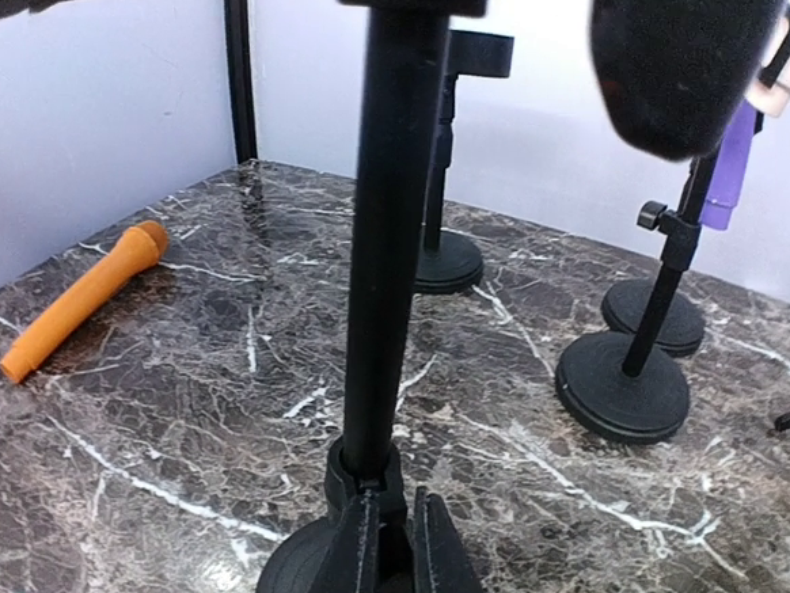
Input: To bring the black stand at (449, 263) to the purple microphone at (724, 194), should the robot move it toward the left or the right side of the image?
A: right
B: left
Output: A: right
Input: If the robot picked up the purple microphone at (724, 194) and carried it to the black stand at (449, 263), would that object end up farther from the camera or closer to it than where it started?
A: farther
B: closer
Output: A: farther
